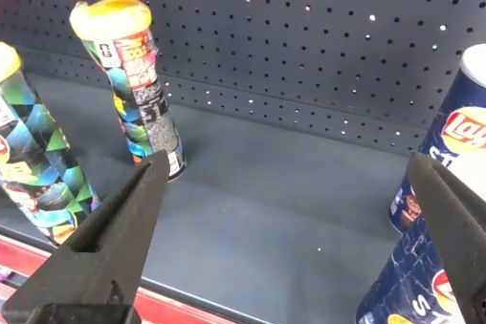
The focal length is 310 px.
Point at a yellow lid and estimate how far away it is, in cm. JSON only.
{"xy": [112, 19], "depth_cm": 25.3}
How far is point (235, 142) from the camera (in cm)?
47.4
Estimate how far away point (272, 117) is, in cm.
49.4
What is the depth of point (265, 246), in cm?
35.3
